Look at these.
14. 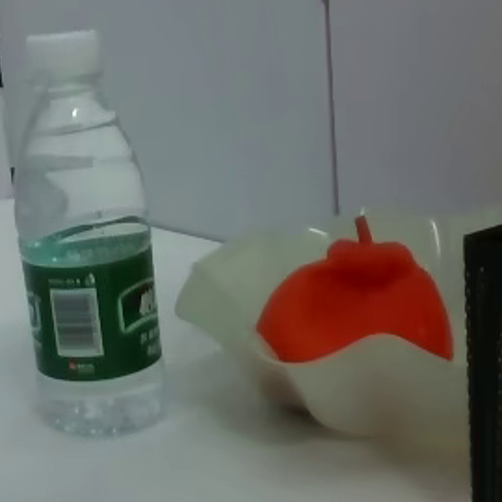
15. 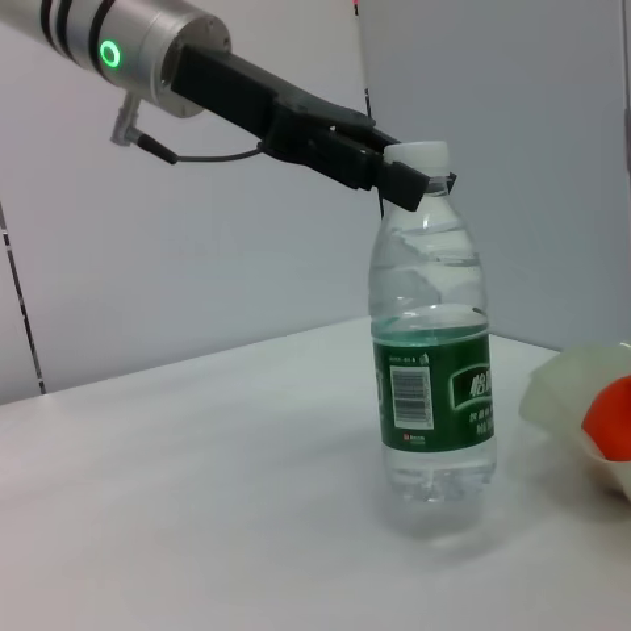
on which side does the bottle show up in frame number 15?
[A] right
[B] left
A
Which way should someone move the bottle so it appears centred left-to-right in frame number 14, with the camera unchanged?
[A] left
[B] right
B
